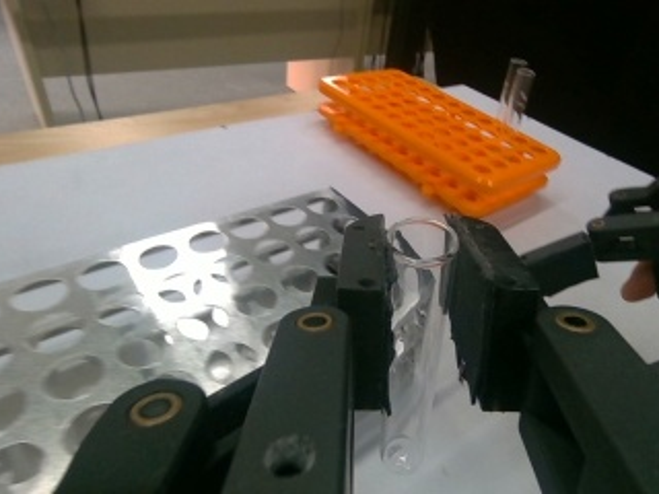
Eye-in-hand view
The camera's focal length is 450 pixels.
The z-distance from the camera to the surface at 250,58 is 1579 millimeters.
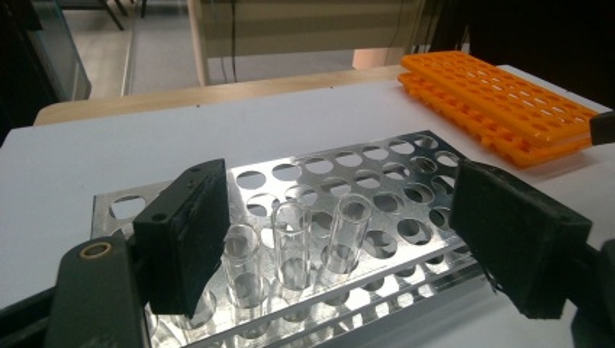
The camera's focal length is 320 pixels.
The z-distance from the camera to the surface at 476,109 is 373 millimeters.
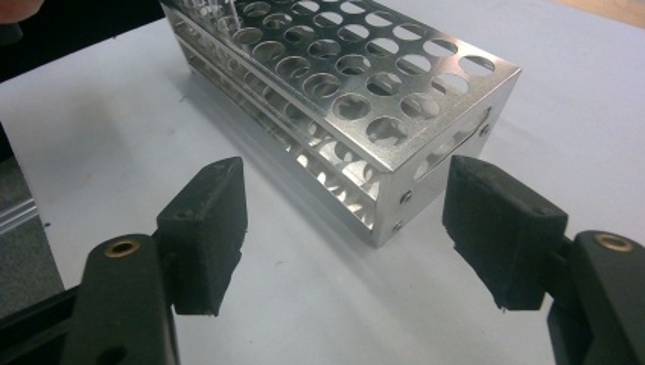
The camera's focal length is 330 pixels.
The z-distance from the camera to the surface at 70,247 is 210 millimeters.
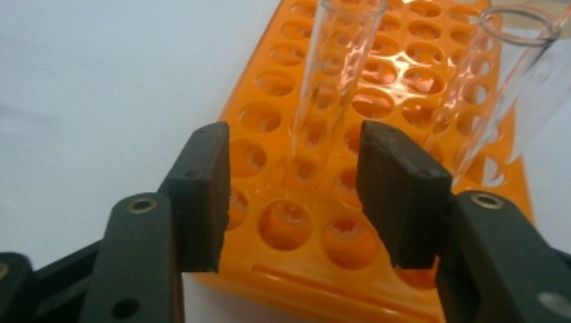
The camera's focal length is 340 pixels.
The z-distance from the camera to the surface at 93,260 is 67 millimeters.
